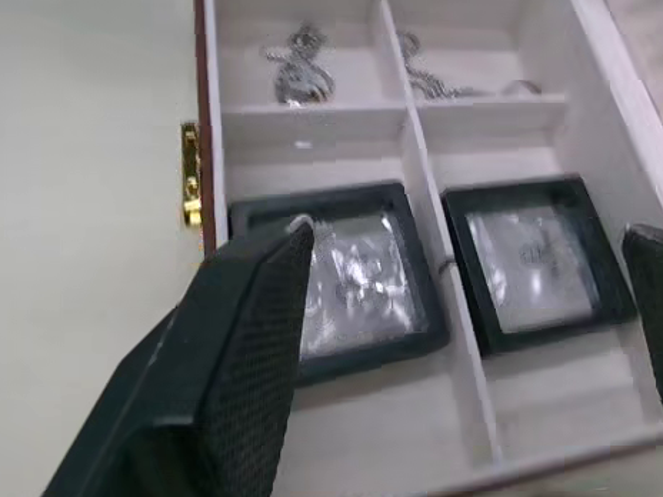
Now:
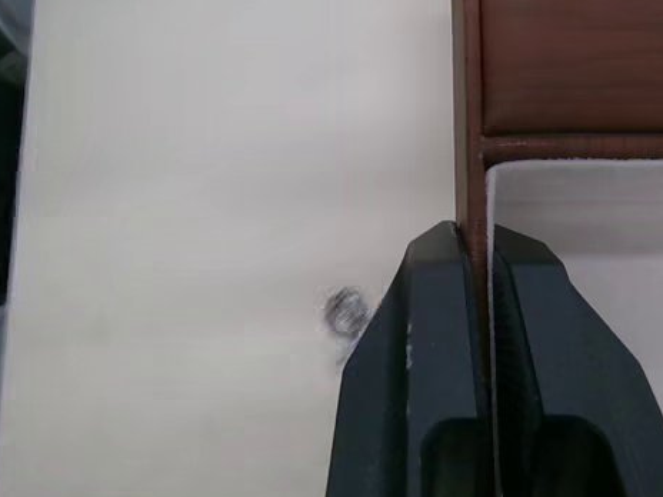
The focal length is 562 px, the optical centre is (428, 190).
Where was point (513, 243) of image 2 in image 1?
on the gripper
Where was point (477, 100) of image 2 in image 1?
moved
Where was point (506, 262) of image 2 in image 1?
on the gripper
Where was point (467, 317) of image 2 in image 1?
on the gripper
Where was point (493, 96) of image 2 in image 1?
moved
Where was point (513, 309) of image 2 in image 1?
on the gripper
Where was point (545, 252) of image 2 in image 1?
on the gripper
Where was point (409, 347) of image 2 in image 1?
on the gripper
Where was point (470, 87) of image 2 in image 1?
moved
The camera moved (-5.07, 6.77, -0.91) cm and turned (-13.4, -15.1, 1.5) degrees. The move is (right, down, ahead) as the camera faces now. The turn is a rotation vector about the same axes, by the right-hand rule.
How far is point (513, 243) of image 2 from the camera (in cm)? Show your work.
Same point in image 1: it moves with the camera, so can't triangulate
Depth ≈ 8.1 cm
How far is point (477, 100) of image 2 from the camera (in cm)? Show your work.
Same point in image 1: it moved, so can't triangulate
Depth ≈ 8.1 cm
